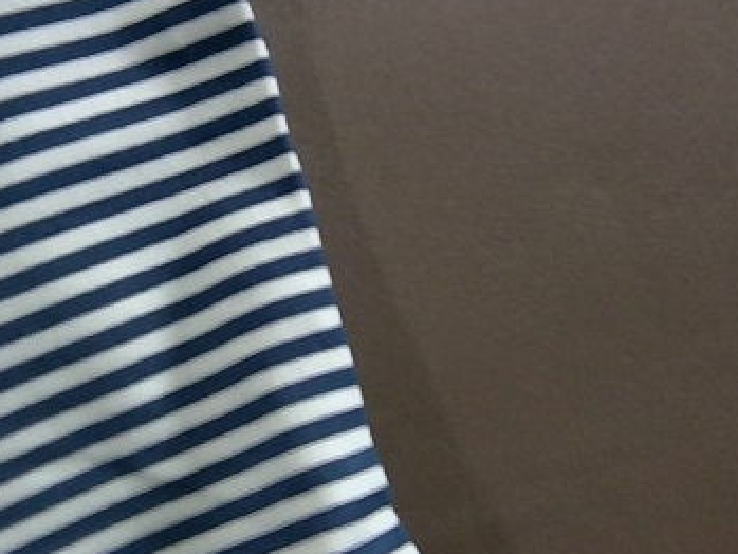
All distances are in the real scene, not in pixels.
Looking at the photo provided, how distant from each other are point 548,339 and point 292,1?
0.225ft

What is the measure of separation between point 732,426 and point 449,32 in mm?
77

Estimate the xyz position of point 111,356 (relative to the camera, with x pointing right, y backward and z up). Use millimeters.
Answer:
(-39, -145, -12)

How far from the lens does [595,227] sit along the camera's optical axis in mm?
159

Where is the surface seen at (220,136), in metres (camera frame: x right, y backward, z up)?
(-0.023, -0.153, 0.022)

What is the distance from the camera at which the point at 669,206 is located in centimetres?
15.9

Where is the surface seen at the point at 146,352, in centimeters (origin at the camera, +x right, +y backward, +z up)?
(-3.4, -14.7, -1.1)

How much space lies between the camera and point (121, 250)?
0.483 ft

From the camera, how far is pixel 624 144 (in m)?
0.159

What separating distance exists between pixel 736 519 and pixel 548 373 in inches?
1.46

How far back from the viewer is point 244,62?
154 millimetres

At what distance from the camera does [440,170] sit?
0.159 metres

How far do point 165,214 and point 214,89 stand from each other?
22 mm

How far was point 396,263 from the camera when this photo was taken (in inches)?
6.25

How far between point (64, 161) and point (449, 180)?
0.061 meters

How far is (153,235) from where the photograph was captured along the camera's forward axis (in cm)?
14.9

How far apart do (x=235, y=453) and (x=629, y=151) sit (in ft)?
0.257

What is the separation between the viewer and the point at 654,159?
0.522 ft
